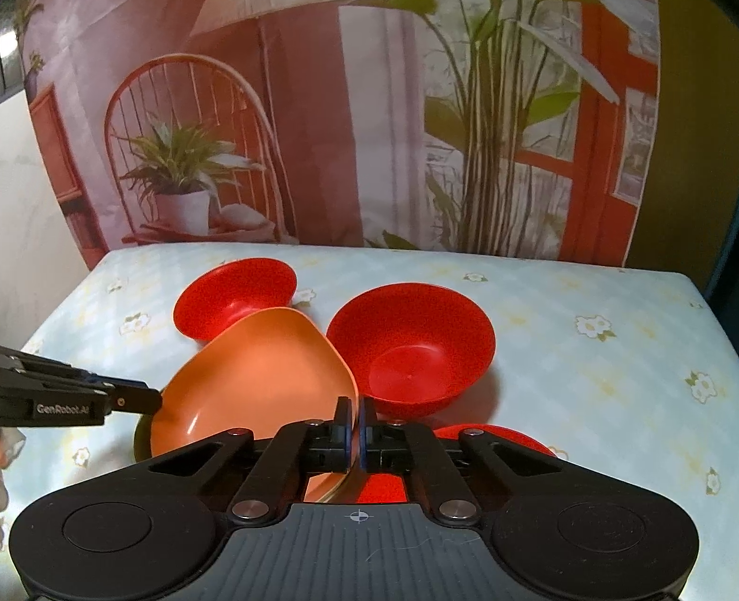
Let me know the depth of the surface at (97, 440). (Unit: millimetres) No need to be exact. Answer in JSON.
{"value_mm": 231}

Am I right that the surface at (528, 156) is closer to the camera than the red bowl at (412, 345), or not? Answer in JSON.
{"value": false}

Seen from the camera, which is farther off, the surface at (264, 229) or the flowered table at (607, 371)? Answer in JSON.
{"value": "surface at (264, 229)"}

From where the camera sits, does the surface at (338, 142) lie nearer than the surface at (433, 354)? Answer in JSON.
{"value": false}

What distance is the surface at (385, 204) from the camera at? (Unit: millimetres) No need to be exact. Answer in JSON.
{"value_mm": 486}

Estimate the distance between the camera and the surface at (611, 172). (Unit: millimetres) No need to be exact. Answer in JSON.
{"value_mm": 349}

